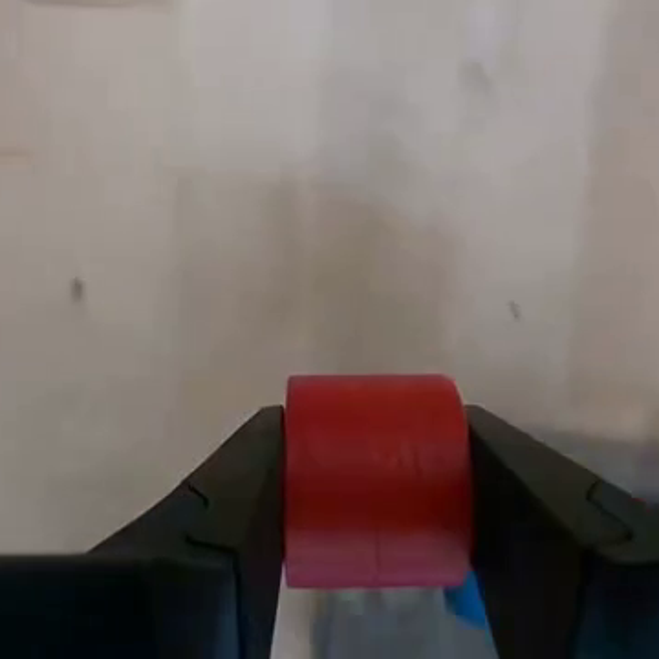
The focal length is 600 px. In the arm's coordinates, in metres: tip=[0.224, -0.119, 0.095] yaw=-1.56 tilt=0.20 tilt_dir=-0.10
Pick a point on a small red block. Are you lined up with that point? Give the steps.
Small red block: at (378, 480)
Where the gripper would land: (371, 435)
Gap right in the image ~ -0.001 m
Gap up in the image ~ -0.001 m
Image right, in the arm's axes = (cos(yaw), sin(yaw)) = (cos(-1.56), sin(-1.56)) = (0.011, -1.000)
Image up, in the arm's axes = (-sin(yaw), cos(yaw)) = (1.000, 0.011)
Move = gap right * image right + gap up * image up = -0.001 * (0.011, -1.000) + (-0.001) * (1.000, 0.011) = (-0.001, 0.001) m
New position = tip + move = (0.224, -0.119) + (-0.001, 0.001) = (0.223, -0.118) m
Length of the move = sqrt((-0.001)**2 + 0.001**2) = 0.001 m
Lined up (within 0.02 m)? 0.001 < 0.02, so yes
